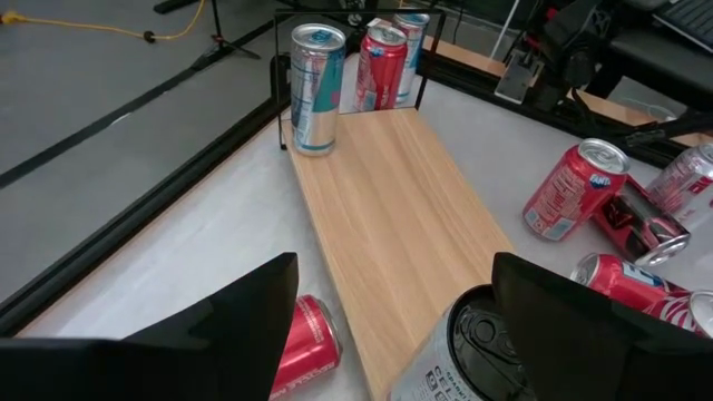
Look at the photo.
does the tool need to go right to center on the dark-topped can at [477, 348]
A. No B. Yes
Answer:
B
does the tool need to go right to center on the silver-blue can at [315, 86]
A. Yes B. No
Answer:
B
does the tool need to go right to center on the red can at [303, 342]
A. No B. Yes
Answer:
A
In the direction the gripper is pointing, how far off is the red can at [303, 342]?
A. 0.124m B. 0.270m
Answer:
A
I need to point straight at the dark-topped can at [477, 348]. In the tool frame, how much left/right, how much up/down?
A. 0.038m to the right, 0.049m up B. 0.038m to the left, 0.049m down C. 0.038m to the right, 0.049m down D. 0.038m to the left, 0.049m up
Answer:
C
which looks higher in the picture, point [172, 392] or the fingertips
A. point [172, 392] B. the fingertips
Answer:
B
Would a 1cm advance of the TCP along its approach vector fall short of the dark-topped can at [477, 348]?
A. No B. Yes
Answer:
B
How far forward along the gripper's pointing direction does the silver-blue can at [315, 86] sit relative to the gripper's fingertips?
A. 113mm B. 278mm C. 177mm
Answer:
B
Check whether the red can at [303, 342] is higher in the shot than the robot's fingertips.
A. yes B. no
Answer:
B
